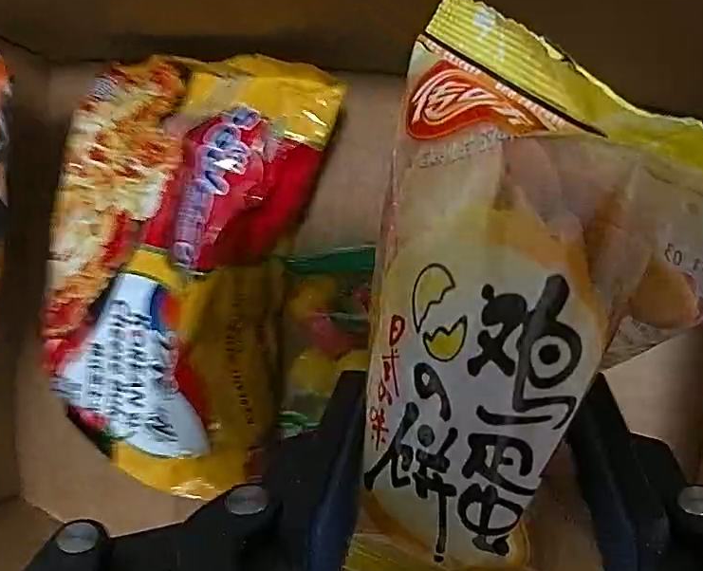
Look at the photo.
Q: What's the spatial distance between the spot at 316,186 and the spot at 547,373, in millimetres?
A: 147
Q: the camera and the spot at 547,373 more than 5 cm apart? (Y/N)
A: Y
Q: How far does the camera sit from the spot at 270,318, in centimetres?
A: 20.2
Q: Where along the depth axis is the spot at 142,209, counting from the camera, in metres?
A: 0.197
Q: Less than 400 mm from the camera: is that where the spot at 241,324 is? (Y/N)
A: Y
